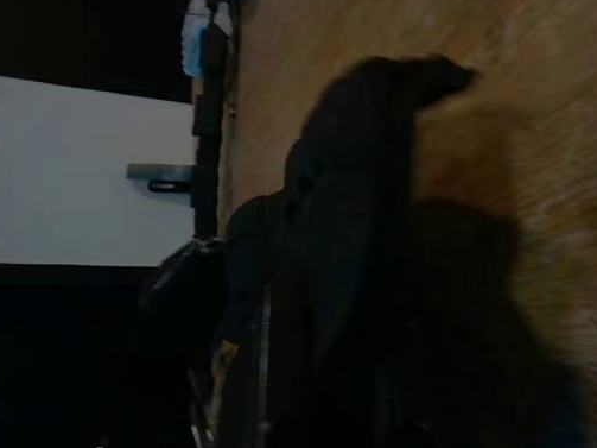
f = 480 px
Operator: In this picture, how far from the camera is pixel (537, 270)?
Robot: 0.110 m
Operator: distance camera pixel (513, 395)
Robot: 0.116 m
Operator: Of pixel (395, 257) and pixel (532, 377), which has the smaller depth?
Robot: pixel (395, 257)
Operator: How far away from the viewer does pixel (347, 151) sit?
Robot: 0.085 m
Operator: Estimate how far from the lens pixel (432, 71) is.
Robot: 0.094 m
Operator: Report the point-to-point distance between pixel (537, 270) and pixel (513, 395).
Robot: 0.031 m
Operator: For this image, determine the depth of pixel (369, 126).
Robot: 0.081 m
